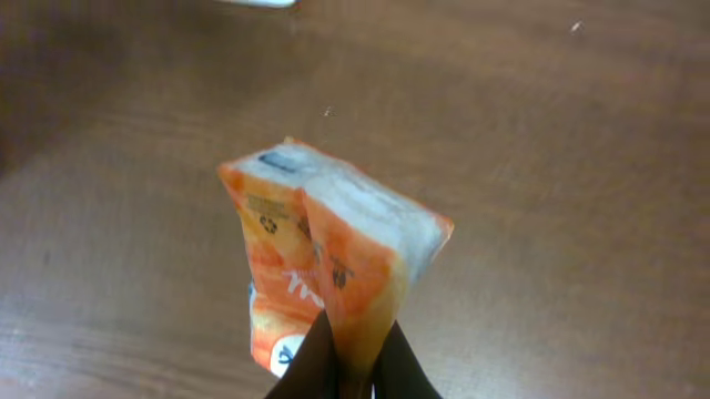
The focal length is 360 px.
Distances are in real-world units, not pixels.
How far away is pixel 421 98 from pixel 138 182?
201 mm

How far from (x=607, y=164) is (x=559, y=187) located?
1.52 inches

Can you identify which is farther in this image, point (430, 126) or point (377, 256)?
point (430, 126)

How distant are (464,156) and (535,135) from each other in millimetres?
53

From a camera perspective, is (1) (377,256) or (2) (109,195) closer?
(1) (377,256)

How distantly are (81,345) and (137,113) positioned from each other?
0.163m

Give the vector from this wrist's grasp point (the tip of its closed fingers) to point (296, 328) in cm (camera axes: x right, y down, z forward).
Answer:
(-1.8, 0.7, 2.1)

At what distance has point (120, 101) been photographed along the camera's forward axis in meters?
0.240

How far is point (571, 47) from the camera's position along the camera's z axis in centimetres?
25.0

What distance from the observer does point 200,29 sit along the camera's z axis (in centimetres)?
24.0

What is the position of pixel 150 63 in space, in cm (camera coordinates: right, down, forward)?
(-13.5, -9.1, 24.0)

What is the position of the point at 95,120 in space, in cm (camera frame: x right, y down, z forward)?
(-17.2, -5.3, 24.0)

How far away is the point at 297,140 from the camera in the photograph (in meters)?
0.244

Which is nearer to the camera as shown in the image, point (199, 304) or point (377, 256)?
point (377, 256)

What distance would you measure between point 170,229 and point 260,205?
173 millimetres

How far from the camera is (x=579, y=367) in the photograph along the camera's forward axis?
257mm

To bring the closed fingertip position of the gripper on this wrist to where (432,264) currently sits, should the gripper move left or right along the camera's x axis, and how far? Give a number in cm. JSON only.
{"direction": "right", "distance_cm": 5.6}

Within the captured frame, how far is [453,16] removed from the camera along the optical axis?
0.809ft

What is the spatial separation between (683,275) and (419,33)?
10.12 inches

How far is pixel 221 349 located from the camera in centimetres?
24.7

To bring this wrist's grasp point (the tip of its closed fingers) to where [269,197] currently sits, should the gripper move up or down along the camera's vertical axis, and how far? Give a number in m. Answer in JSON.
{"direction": "up", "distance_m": 0.035}

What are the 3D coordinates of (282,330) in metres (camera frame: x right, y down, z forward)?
(-0.023, 0.044, 0.119)

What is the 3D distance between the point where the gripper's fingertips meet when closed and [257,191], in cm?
4.5

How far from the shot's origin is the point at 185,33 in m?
0.240

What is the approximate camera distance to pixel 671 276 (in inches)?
10.14
